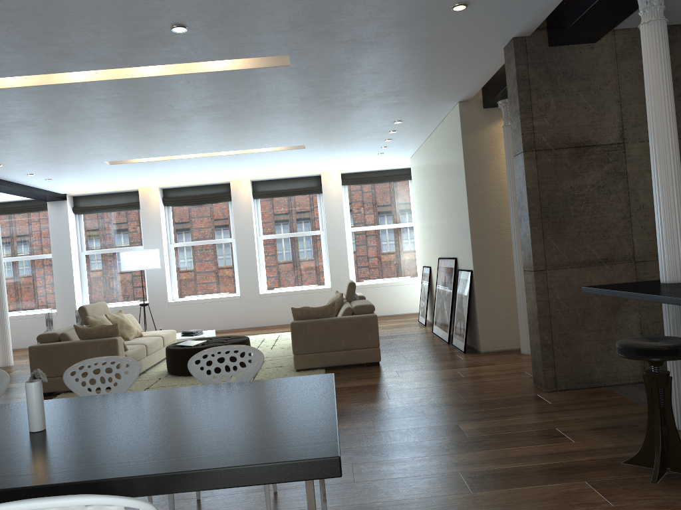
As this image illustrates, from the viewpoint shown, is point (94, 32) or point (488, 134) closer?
point (94, 32)

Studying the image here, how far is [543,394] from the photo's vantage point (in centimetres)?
488

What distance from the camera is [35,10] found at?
146 inches

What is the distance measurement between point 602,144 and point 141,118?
15.4 ft

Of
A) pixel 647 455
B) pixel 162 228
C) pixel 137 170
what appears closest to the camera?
pixel 647 455

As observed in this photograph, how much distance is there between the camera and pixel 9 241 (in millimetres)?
12159

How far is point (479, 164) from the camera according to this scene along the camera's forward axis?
7.00 metres

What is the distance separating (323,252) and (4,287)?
5803mm

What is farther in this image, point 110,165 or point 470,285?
point 110,165

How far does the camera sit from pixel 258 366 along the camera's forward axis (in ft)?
10.9

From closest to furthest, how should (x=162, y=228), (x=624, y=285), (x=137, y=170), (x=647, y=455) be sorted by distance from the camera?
(x=647, y=455) → (x=624, y=285) → (x=137, y=170) → (x=162, y=228)

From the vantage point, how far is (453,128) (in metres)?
7.39

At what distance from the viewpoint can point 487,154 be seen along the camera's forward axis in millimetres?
7004

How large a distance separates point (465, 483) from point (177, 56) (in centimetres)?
377

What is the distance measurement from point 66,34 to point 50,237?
8722 mm

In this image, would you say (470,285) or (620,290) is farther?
(470,285)

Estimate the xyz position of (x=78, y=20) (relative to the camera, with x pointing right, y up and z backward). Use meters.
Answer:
(-1.73, 1.55, -3.89)

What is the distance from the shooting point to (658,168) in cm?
375

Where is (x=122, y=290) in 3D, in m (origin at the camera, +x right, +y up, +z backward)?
(-4.50, -0.73, -12.18)

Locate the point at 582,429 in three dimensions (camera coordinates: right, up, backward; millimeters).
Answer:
(1608, -1163, -3913)

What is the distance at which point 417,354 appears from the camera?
23.9ft

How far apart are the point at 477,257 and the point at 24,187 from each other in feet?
25.7

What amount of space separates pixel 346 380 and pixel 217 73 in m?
3.25
